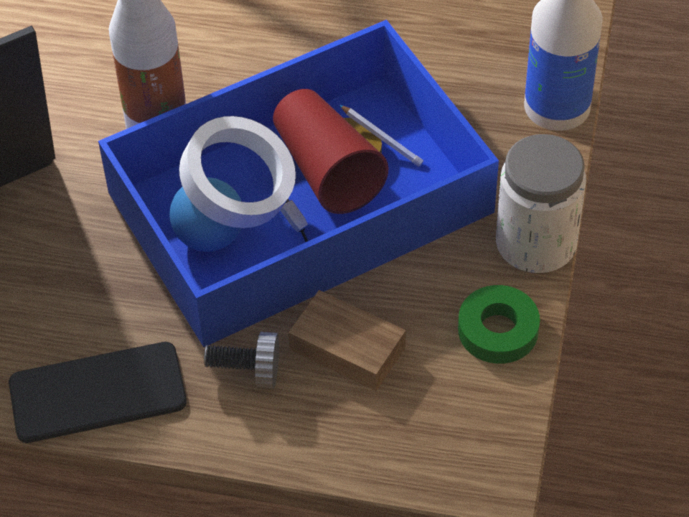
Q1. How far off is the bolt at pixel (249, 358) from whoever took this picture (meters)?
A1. 1.53 metres

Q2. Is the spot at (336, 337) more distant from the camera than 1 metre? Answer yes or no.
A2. yes

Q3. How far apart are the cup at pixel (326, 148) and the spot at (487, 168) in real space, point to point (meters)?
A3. 0.14 metres

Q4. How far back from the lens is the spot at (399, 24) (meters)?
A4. 1.80 metres

